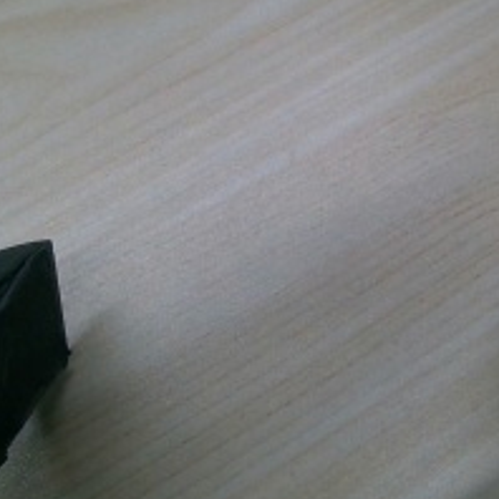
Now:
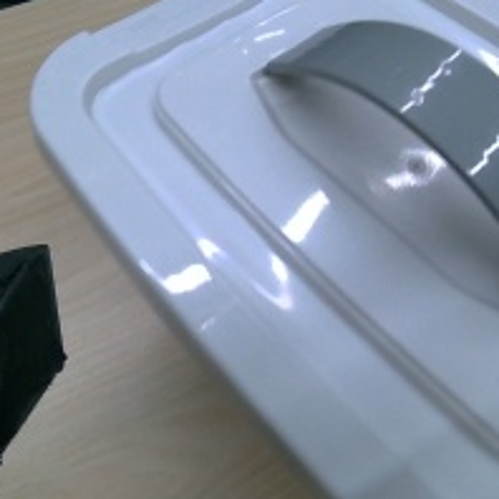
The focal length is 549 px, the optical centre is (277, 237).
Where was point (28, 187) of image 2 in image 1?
out of view
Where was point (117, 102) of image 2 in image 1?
out of view
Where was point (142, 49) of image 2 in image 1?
out of view
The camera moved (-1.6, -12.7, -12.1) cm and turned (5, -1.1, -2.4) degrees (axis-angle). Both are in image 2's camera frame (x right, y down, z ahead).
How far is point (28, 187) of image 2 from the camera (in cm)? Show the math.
In image 1: out of view, so can't triangulate
Depth ≈ 32.6 cm
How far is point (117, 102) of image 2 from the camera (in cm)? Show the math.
In image 1: out of view, so can't triangulate
Depth ≈ 18.4 cm
